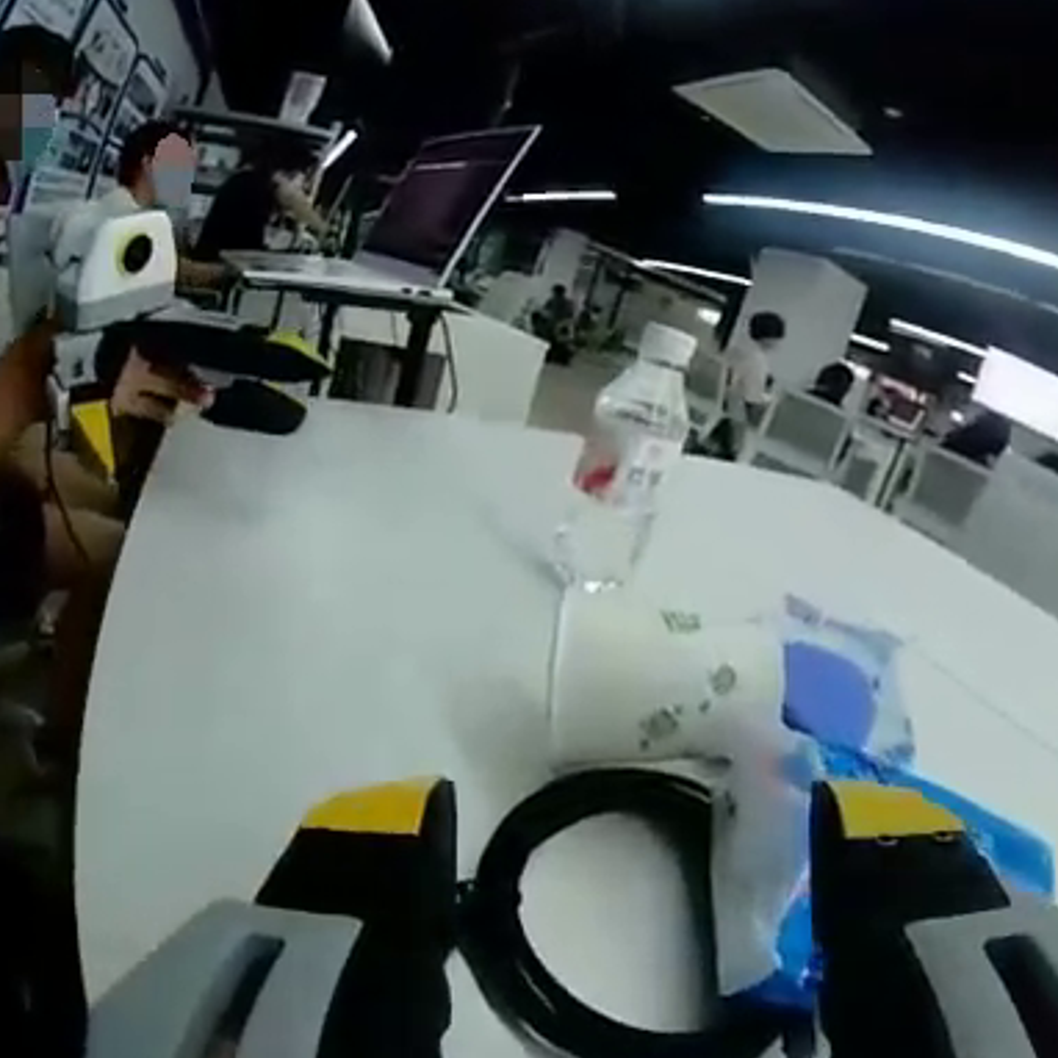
To close the gap between the paper cup and the laptop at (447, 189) by moving only the paper cup, which way should the arm slide it in the image, right or left? Format: JSON
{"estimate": "left"}

If the two objects switched spots, which would shift right in the camera's view, the laptop or the bottle at (632, 447)? Format: JSON
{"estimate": "the laptop"}

If the screen darkens row by row starting at the bottom, which of the paper cup or the bottle at (632, 447) goes dark first? Format: JSON
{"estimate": "the paper cup"}

Pulled directly away from the camera, would the bottle at (632, 447) lead the way ahead of the paper cup? Format: JSON
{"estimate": "yes"}

If the image is read out row by row starting from the top, is the laptop reached before the paper cup? Format: JSON
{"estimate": "yes"}

